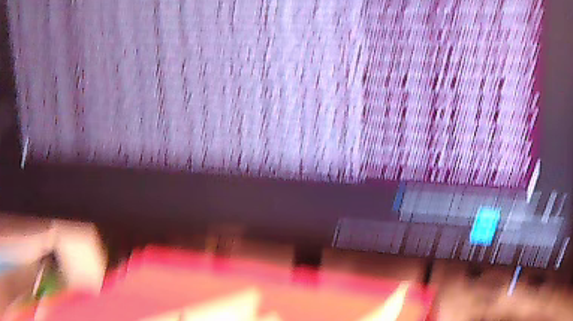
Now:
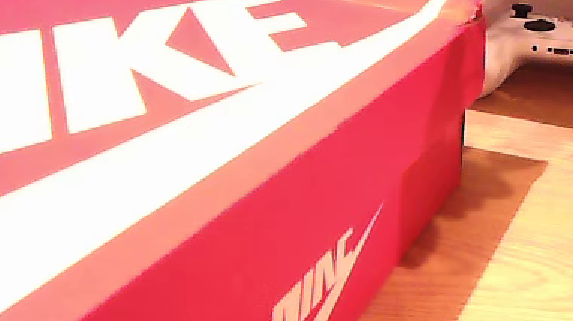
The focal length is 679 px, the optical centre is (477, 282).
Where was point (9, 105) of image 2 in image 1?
out of view
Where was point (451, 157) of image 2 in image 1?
out of view
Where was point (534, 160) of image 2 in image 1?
out of view
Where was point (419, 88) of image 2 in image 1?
out of view
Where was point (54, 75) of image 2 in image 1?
out of view
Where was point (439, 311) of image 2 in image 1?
out of view
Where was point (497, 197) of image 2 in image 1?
out of view
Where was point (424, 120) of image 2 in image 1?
out of view
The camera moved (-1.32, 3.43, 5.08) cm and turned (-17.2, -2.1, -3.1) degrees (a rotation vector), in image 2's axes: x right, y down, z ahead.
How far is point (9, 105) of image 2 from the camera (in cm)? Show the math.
In image 1: out of view, so can't triangulate
Depth ~ 23.2 cm
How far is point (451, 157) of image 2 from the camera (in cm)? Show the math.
In image 1: out of view, so can't triangulate
Depth ~ 39.2 cm
